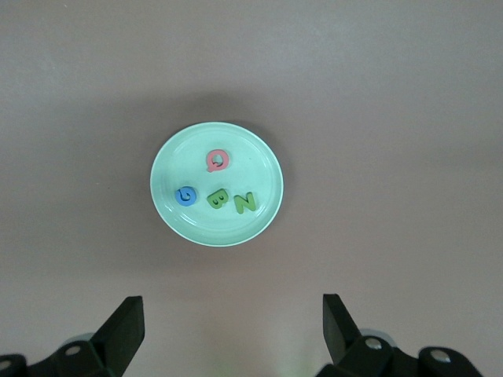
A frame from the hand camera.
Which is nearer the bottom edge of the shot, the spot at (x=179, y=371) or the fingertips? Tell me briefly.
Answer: The spot at (x=179, y=371) is nearer the bottom of the shot than the fingertips.
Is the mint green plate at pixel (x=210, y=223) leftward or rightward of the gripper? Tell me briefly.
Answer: The mint green plate at pixel (x=210, y=223)? left.
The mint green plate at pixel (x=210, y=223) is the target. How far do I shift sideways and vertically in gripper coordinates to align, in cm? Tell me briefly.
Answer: The gripper should go 5.6 cm left and 3.4 cm down.
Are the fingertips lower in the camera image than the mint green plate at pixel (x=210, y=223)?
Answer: Yes.
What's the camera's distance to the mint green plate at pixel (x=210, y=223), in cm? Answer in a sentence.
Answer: The mint green plate at pixel (x=210, y=223) sits about 49.7 cm away.
